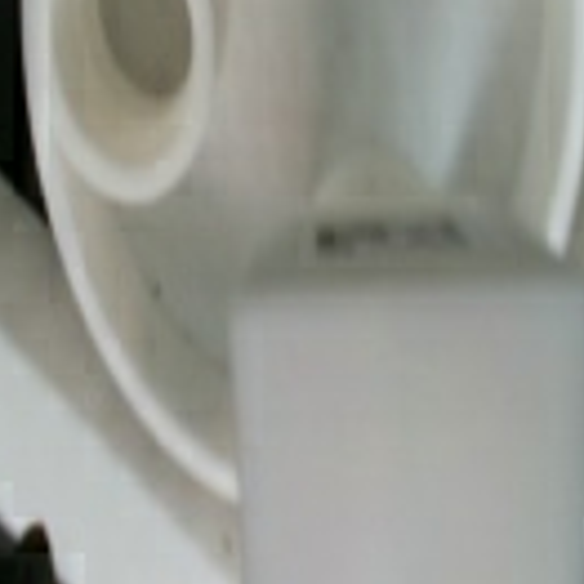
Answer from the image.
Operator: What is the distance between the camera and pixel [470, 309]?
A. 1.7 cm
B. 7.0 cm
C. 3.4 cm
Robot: B
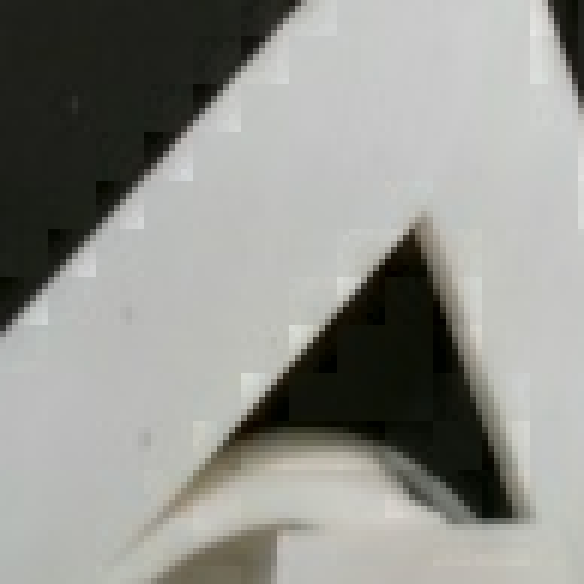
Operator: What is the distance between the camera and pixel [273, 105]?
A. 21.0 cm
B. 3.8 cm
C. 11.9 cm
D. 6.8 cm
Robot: C
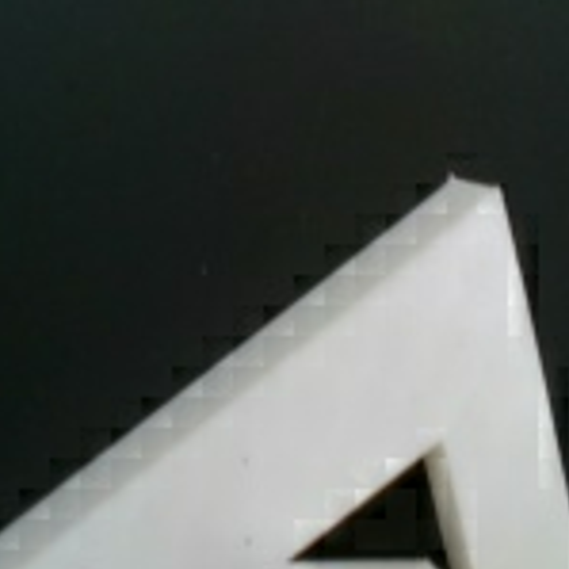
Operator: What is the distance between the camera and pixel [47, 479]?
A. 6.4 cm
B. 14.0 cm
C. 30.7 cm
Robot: B
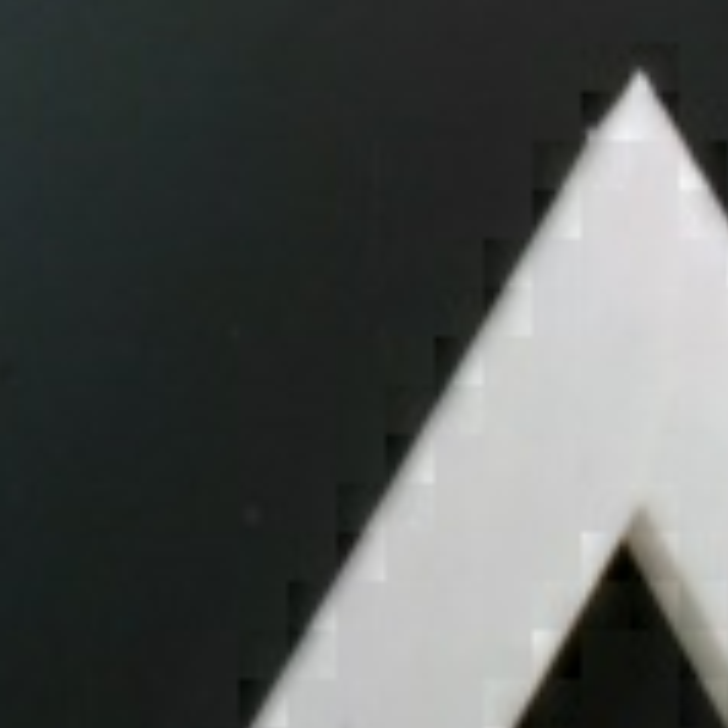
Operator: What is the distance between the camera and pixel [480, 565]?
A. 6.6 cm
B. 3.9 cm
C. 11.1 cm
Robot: C
